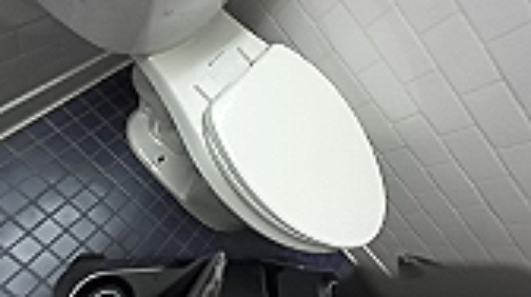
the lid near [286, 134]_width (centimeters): 39
